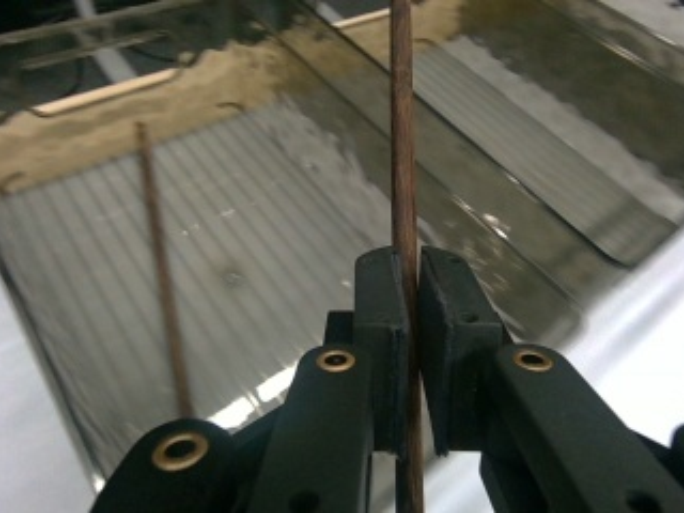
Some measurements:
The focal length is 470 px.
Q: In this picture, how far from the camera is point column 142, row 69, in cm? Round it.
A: About 27 cm
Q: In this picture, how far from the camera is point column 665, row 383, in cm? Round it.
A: About 23 cm
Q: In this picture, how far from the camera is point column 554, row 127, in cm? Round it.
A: About 34 cm
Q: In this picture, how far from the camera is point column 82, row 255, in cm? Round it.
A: About 24 cm
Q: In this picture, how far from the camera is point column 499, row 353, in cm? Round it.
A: About 7 cm
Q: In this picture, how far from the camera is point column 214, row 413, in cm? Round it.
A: About 21 cm
